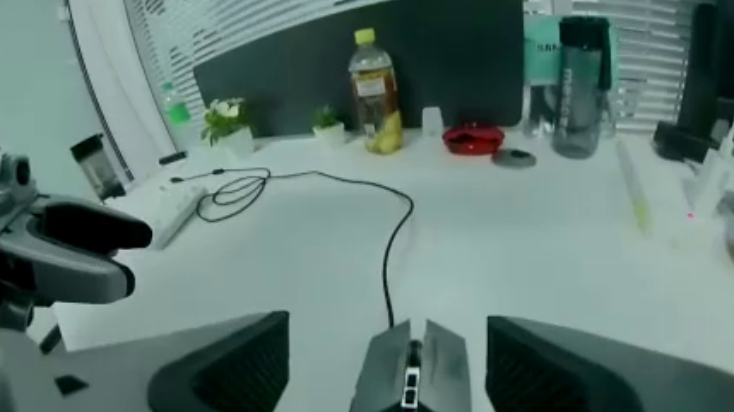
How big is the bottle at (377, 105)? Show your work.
Physical size ≈ 19.9 cm
Edge pixels: (365, 29), (385, 152)
Apparent size = sqrt((385 - 365)^2 + (152 - 29)^2) = 125 px
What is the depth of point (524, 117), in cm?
40.5
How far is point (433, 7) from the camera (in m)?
0.36
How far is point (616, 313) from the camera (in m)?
0.14
